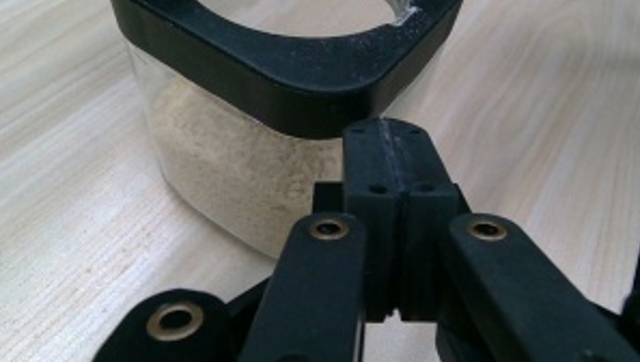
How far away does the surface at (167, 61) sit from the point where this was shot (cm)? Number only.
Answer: 10.7
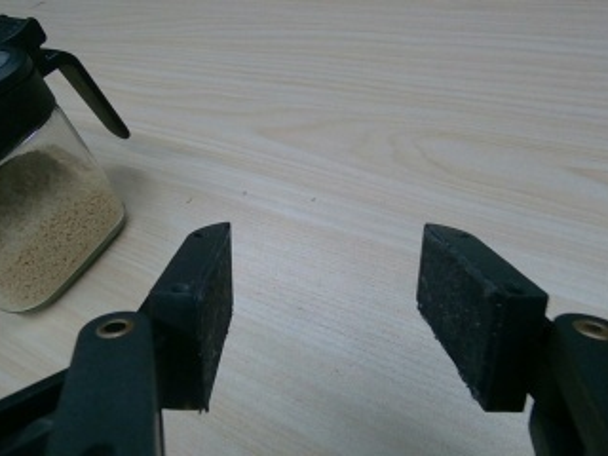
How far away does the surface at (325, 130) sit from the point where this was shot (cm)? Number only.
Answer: 23.2
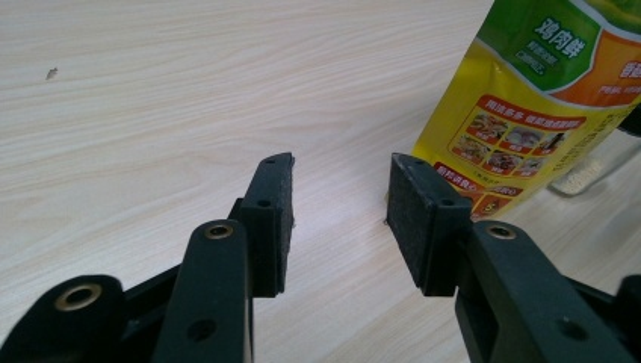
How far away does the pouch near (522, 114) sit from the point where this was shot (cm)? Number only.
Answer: 15.4
